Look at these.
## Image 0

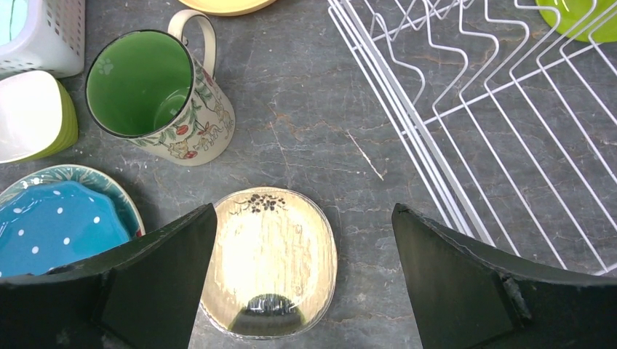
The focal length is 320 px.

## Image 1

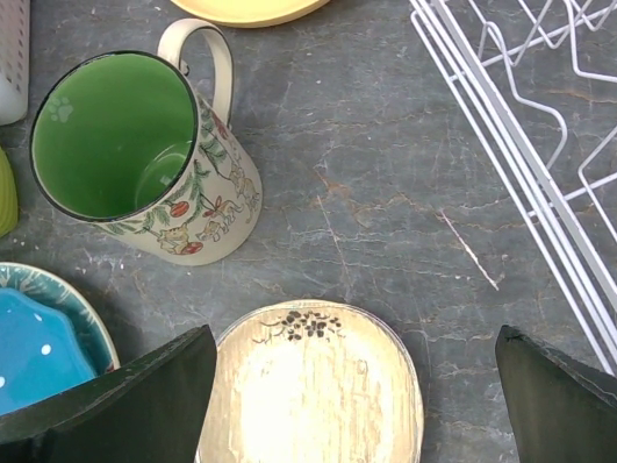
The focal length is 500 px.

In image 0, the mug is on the left.
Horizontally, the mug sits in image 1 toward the left.
